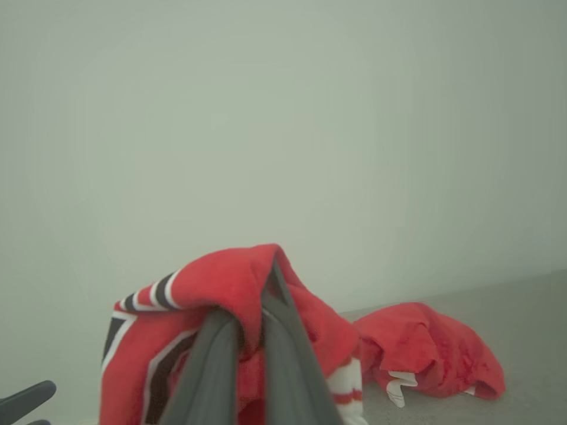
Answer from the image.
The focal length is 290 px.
Please tell me the depth of the spot at (x=272, y=188) as seen from the camera. ~74.8 centimetres
Checking: how far is the spot at (x=302, y=86) from my camera right now? ~73.1 centimetres
Distance, the spot at (x=524, y=346) to the spot at (x=386, y=223)? ~42.4 centimetres
Could you estimate how far the spot at (x=146, y=135) is from the camera? ~67.1 centimetres
Camera-to-spot at (x=524, y=346) range? ~44.6 centimetres
Compute the depth of the spot at (x=415, y=218) in camera coordinates. ~84.2 centimetres
The spot at (x=415, y=218) to the spot at (x=302, y=86), how far? ~46.3 centimetres
